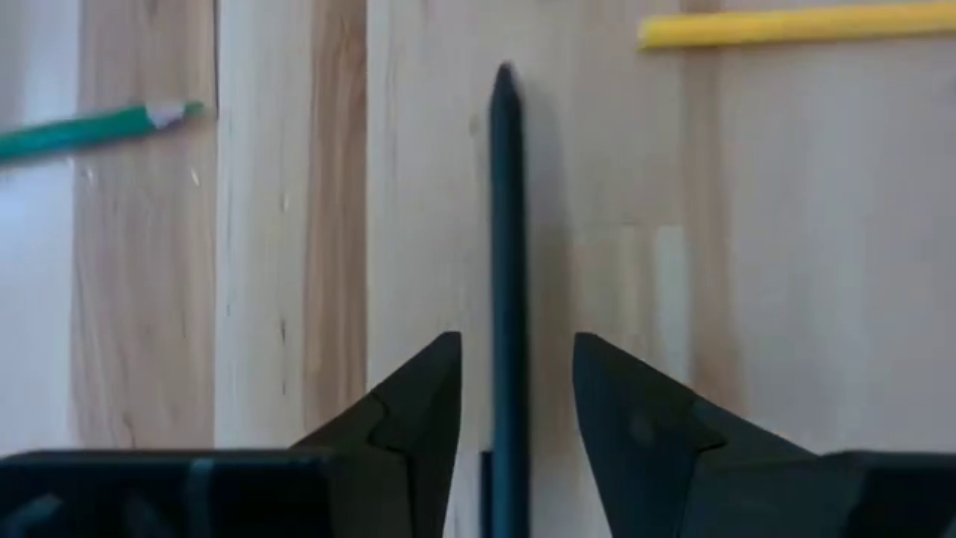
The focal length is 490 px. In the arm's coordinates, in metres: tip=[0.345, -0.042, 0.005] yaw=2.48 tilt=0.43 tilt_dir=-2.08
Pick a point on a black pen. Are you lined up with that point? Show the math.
Black pen: at (507, 271)
Spot straight below the gripper: (524, 349)
Error right in the image ≈ -0.005 m
Error up in the image ≈ 0.021 m
Image right, in the arm's axes = (cos(yaw), sin(yaw)) = (cos(2.48), sin(2.48)) = (-0.789, 0.614)
Image up, in the arm's axes = (-sin(yaw), cos(yaw)) = (-0.614, -0.789)
Move = error right * image right + error up * image up = -0.005 * (-0.789, 0.614) + 0.021 * (-0.614, -0.789) = (-0.009, -0.020) m
Goal = tip + move = (0.345, -0.042) + (-0.009, -0.020) = (0.336, -0.062) m
Distance to move = sqrt((-0.009)^2 + (-0.020)^2) = 0.022 m
Lined up (within 0.02 m)? 0.022 >= 0.02, so no
